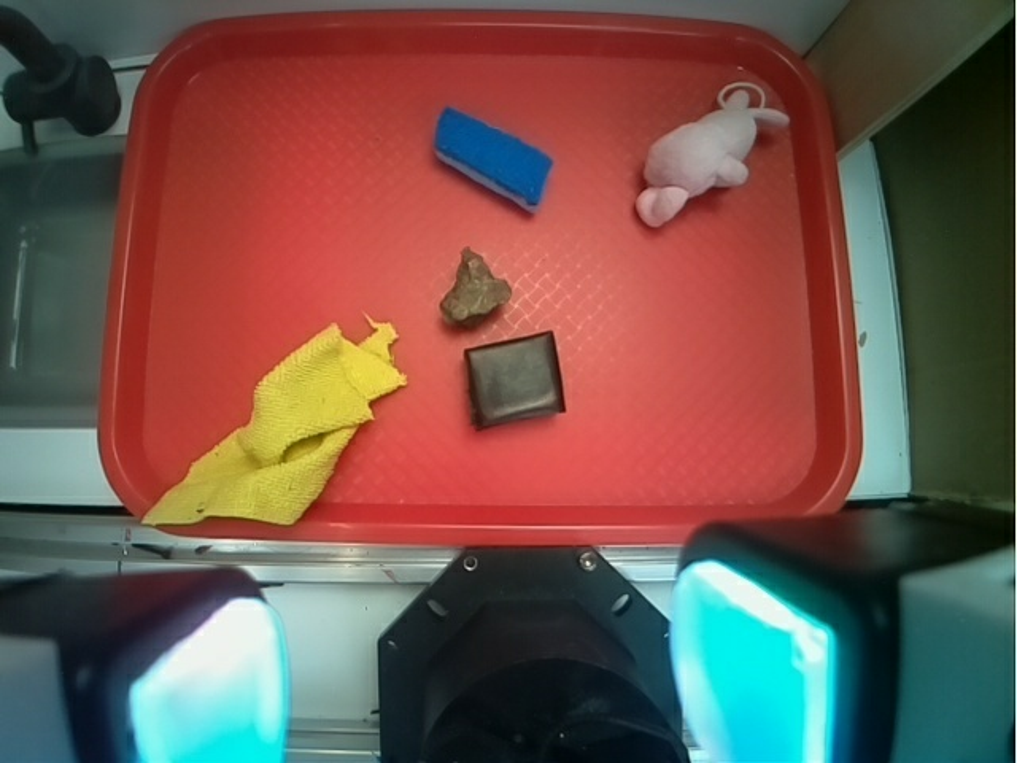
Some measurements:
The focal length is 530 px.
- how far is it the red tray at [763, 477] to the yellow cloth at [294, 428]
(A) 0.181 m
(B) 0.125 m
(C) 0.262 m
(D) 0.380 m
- C
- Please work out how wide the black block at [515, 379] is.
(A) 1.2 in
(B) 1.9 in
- B
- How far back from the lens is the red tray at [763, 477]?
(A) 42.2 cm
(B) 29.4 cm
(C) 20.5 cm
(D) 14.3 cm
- B
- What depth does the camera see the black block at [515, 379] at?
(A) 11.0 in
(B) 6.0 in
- A
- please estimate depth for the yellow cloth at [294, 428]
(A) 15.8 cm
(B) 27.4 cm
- B
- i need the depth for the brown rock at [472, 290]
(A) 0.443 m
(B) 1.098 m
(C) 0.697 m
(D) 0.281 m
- D
